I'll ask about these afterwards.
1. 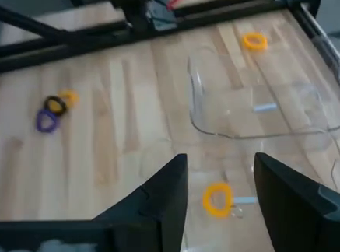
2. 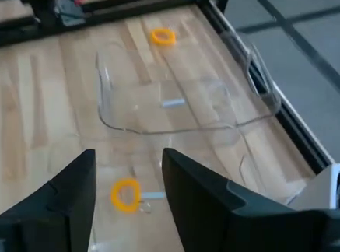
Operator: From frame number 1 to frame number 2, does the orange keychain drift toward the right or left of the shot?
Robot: Left
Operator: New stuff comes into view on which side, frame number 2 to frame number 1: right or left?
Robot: Left
